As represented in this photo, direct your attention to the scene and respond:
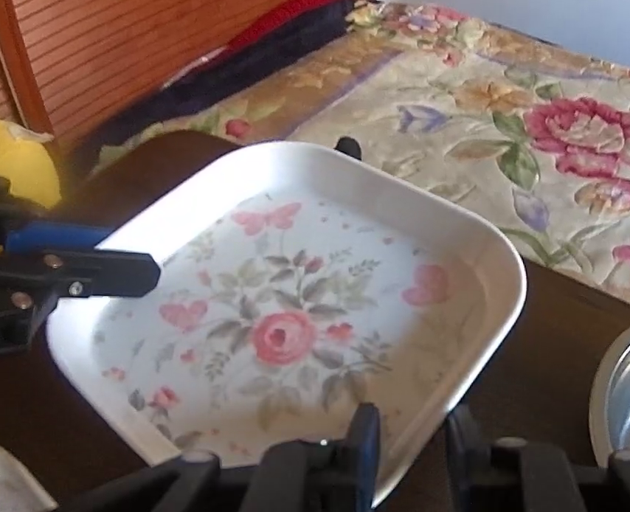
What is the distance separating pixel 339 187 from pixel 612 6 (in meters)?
1.78

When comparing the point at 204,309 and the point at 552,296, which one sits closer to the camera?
the point at 204,309

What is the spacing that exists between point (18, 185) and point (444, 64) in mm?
809

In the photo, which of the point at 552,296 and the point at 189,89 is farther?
the point at 189,89

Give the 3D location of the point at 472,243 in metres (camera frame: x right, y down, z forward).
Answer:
(0.051, -0.004, 0.172)

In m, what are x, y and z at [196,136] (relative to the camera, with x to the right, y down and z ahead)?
(-0.102, -0.101, 0.452)

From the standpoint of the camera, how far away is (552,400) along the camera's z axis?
23.6cm

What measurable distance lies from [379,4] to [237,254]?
121.8 cm

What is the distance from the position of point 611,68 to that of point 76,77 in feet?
3.44

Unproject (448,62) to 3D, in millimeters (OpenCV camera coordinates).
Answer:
(259, -397, 1042)

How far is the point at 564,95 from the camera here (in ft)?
3.08

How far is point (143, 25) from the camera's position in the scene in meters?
0.88

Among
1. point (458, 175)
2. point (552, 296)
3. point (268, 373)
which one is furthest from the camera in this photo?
point (458, 175)

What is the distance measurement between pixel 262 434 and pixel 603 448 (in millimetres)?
126

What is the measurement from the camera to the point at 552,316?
0.27 metres

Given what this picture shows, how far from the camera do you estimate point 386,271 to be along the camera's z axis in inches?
6.92

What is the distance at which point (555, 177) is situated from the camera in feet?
2.50

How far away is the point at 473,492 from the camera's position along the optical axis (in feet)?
0.30

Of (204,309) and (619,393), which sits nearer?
(204,309)

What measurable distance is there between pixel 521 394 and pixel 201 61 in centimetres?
93.9

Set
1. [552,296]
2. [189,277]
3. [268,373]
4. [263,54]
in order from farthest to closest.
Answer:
[263,54], [552,296], [189,277], [268,373]

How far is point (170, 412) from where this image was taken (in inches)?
6.04

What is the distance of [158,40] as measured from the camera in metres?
0.92
